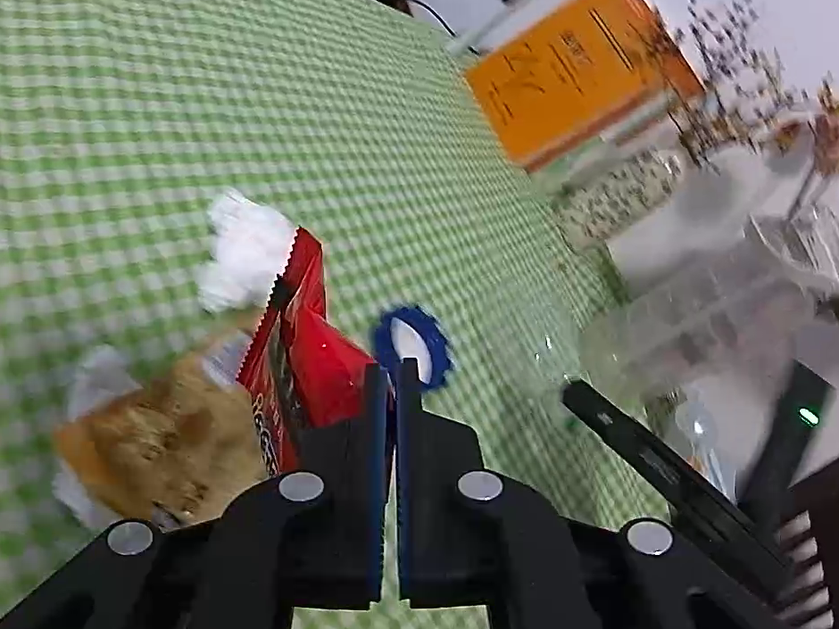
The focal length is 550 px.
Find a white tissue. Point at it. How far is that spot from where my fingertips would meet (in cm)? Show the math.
Where the fingertips would meet: at (385, 385), depth ≈ 13.1 cm
White tissue: at (253, 235), depth ≈ 24.8 cm
Forward = object depth - fingertip depth = 24.8 - 13.1 = 11.7 cm
Right of the fingertips ≈ -6.1 cm
Down from the fingertips ≈ -3.8 cm
Total distance = √(forward² + right² + down²) = √(11.7² + (-6.1)² + (-3.8)²) = 13.7 cm
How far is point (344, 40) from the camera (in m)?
0.48
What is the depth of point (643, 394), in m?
0.51
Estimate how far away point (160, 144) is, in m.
0.26
